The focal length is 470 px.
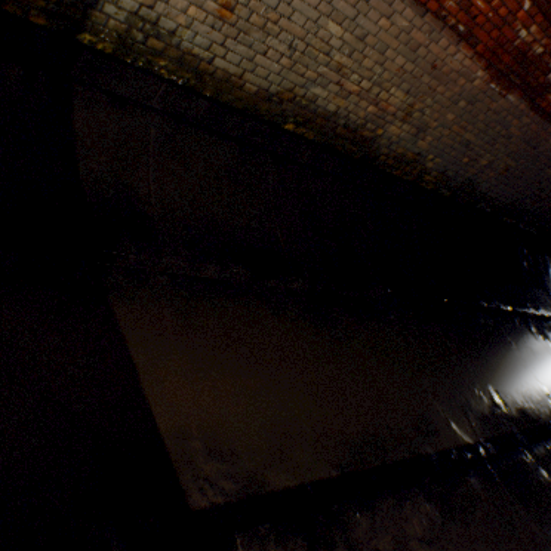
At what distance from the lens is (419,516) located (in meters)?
3.18

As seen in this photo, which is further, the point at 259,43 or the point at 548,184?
the point at 548,184

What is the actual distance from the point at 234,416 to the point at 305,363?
855 millimetres

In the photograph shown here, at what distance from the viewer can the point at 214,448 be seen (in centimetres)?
277

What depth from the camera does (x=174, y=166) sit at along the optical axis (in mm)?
3790

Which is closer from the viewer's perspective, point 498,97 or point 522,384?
point 498,97

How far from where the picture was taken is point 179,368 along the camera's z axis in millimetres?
2957

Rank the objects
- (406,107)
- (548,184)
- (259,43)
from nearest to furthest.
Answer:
1. (259,43)
2. (406,107)
3. (548,184)

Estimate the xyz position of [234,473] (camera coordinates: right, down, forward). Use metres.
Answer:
(-0.22, 1.03, 2.75)

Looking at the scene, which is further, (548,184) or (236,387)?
(548,184)

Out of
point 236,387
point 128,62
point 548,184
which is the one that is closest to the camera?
point 236,387

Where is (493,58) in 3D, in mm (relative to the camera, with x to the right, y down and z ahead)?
(2364, -2358, 4785)

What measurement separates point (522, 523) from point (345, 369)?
1624mm

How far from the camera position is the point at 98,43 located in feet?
10.9

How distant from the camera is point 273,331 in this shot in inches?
145

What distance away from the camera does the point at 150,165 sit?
11.9 feet

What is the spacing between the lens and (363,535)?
283 centimetres

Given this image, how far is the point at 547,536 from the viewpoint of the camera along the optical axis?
3760 mm

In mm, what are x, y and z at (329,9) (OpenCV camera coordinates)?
(455, -2254, 3702)

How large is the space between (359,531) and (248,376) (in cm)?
105

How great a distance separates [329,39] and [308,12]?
354 mm

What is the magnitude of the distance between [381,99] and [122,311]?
11.2 feet

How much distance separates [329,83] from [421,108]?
1.32 m
